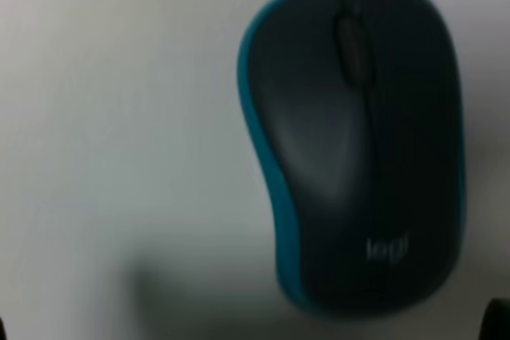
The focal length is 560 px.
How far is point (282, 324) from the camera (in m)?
0.201
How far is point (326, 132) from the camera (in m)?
0.147
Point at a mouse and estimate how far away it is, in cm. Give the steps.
Position in the image: (357, 144)
Edge pixels: (261, 167), (463, 127)
Span in the image = √((463 − 261)² + (167 − 127)²) = 206 px
Physical span ≈ 5.4 cm
Depth = focal length × physical span ÷ span in the image = 560 × 5.4 ÷ 206 = 14.7 cm
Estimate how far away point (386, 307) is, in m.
0.160
